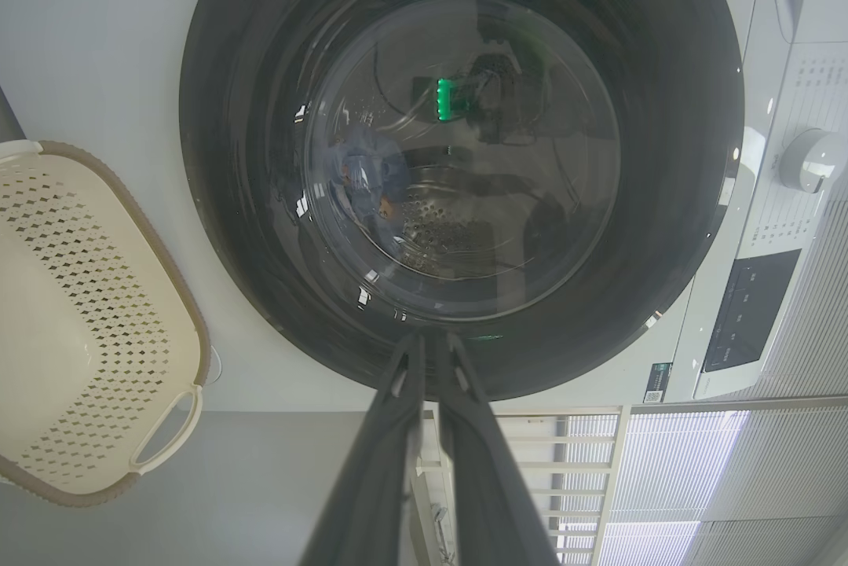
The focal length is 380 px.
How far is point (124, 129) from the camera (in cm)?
35.4
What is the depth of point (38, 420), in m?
0.389
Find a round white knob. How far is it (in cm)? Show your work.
Location: (813, 158)
Endpoints: (807, 192), (819, 129)
Apparent size = sqrt((819 - 807)**2 + (192 - 129)**2) = 64 px
Physical size ~ 5.8 cm
Distance = focal length * physical size / apparent size = 380 * 5.8 / 64 = 34.4 cm
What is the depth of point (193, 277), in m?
0.437
